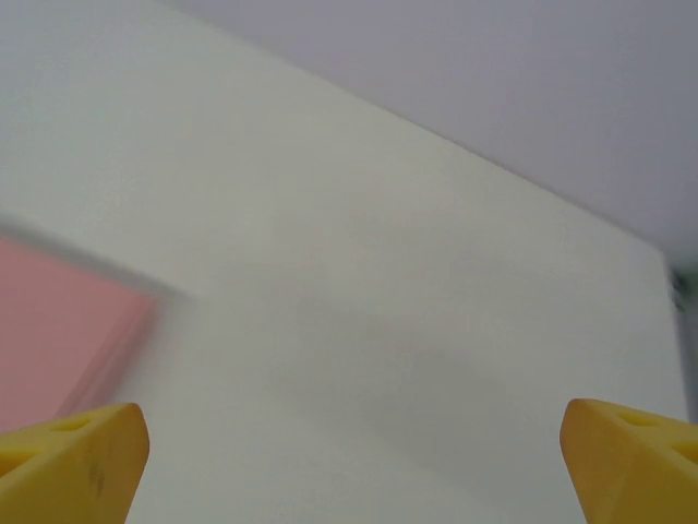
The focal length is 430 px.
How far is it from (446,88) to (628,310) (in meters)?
0.302

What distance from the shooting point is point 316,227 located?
37.8 cm

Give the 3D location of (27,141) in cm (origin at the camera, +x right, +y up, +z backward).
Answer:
(-26.0, 9.6, -33.8)

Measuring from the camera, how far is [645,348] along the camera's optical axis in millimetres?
419

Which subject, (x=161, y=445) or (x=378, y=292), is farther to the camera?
(x=378, y=292)

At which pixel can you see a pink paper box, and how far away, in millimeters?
(55,340), 268 millimeters

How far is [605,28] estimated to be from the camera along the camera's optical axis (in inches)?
14.28

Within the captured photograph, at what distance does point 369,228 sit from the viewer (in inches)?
15.56

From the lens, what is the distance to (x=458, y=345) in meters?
0.356

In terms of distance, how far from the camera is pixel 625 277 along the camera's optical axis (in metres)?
0.468

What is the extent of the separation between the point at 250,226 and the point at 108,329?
13.1 centimetres

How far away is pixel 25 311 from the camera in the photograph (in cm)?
27.2

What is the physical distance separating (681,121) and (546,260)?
0.173 metres

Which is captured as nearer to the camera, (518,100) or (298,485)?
(298,485)

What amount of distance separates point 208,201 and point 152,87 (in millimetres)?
146

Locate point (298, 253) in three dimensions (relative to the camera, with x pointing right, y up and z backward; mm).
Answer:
(-44, 6, -357)

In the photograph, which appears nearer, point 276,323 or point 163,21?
point 276,323

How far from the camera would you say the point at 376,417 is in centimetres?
30.3
